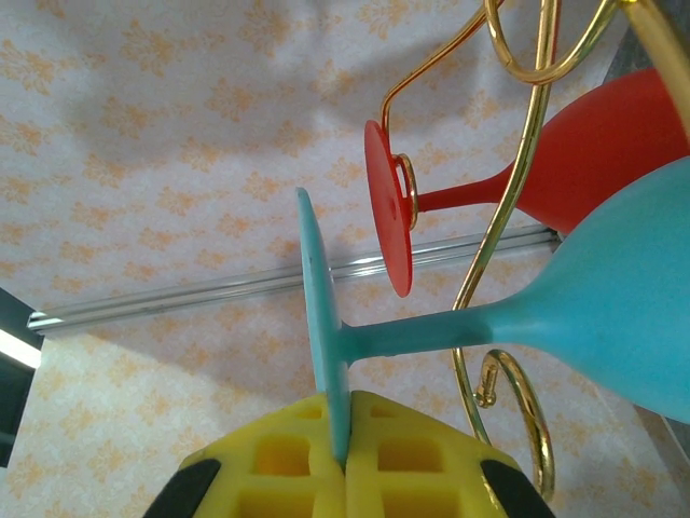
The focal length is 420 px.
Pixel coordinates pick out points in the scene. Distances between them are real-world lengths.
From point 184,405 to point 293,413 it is 0.676 m.
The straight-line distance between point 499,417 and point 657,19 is 0.647 m.
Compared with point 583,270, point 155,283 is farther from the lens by 0.650 m.
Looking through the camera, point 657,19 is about 0.061 m away.
